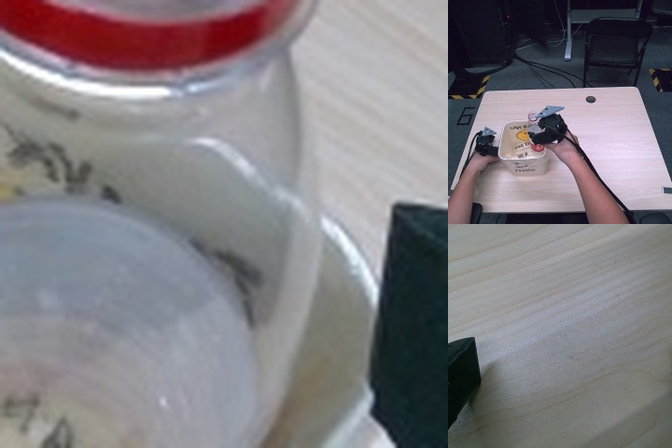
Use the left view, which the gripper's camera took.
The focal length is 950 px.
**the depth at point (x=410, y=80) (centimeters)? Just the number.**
40.1

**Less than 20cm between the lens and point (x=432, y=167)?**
no

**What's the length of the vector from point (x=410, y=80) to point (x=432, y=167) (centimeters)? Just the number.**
4.4

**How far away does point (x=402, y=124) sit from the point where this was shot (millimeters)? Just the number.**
385

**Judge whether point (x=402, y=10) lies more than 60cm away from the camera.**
no

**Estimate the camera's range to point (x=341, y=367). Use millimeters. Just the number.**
142

